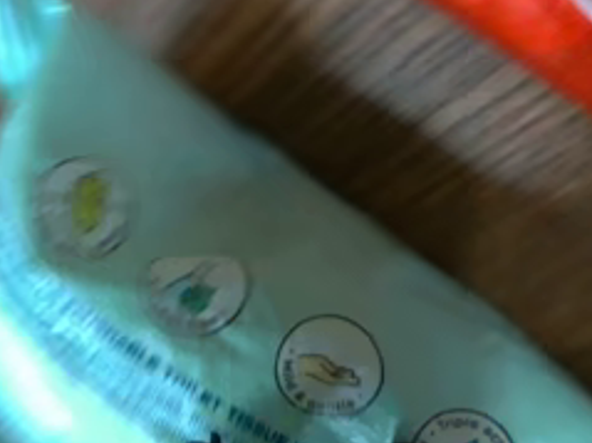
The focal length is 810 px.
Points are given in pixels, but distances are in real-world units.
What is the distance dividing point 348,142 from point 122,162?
0.033 m

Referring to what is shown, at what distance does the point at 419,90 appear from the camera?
0.109 metres

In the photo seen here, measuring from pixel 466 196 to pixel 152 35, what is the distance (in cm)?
5.6

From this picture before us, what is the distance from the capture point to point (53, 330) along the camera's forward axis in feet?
0.335

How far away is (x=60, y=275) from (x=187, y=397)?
0.071ft

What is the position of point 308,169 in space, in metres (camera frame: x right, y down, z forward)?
(0.002, -0.008, 0.122)

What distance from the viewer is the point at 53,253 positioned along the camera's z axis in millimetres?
100

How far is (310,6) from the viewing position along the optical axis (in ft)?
0.367

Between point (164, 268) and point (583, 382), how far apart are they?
60 millimetres

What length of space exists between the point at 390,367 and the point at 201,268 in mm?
27

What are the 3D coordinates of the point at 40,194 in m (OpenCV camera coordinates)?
(-0.032, -0.004, 0.101)

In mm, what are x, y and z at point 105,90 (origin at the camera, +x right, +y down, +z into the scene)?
(-25, -17, 105)

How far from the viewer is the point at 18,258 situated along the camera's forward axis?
101 mm

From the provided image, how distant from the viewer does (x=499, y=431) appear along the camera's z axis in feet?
0.325

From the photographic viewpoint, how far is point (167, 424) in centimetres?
10.0

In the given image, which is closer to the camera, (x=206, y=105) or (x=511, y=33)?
(x=511, y=33)

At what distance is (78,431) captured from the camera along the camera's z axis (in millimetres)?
106

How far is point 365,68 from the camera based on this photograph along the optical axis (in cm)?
11.1

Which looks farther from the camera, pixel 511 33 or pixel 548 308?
pixel 548 308
